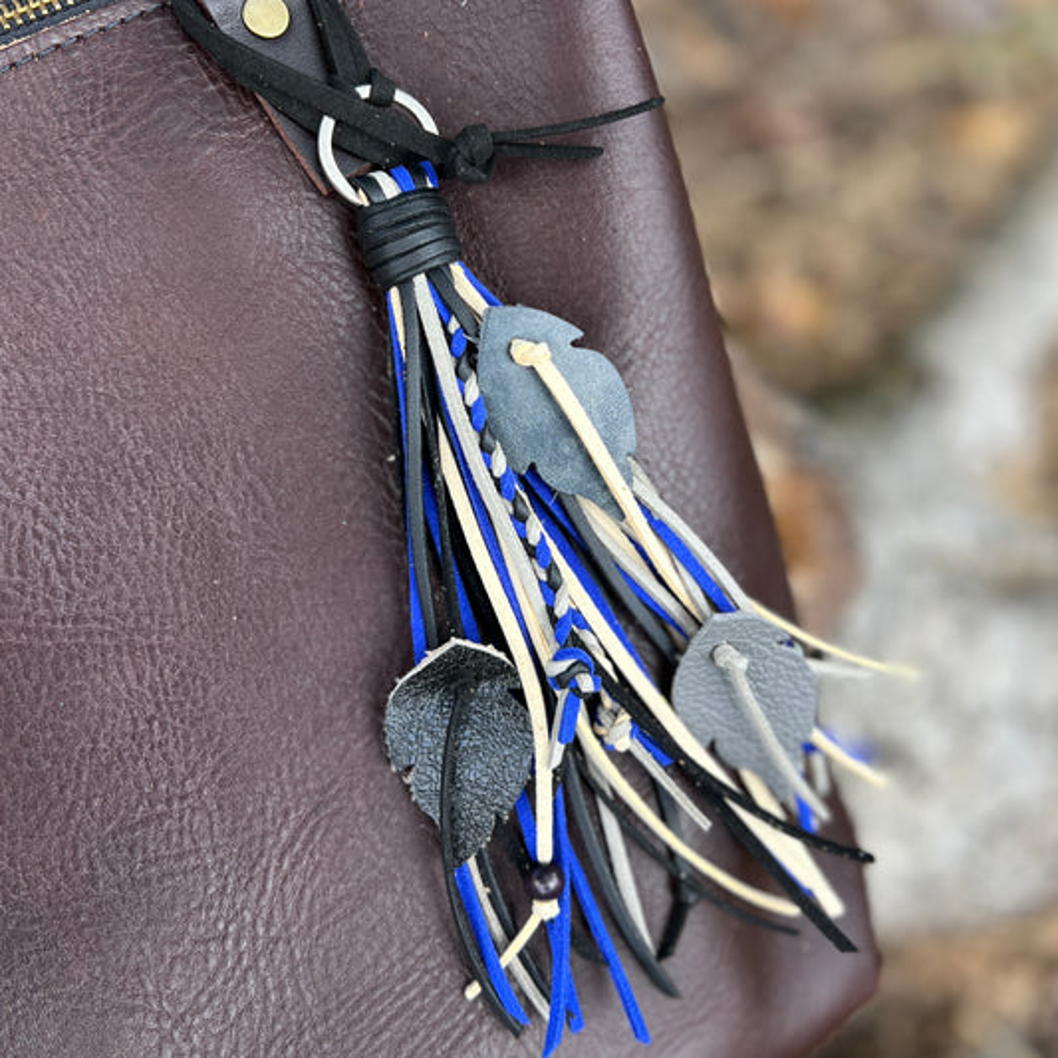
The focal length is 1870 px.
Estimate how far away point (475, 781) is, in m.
0.395
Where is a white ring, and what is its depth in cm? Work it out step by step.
Position in the image: (328, 141)
Endpoints: (324, 173), (413, 98)
Size in pixels = sqrt((413 - 324)^2 + (173 - 98)^2) = 116 px
Real size ≈ 2.4 cm
Depth = focal length * real size / size in pixels = 1870 * 2.4 / 116 = 38.7 cm
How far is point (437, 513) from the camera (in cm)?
39.5
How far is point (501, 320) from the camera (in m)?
0.381
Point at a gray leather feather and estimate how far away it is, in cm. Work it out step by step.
Position in the image: (475, 739)
Endpoints: (449, 642), (477, 850)
Size in pixels = sqrt((477 - 449)^2 + (850 - 642)^2) = 210 px
Real size ≈ 4.4 cm
Depth = focal length * real size / size in pixels = 1870 * 4.4 / 210 = 39.2 cm
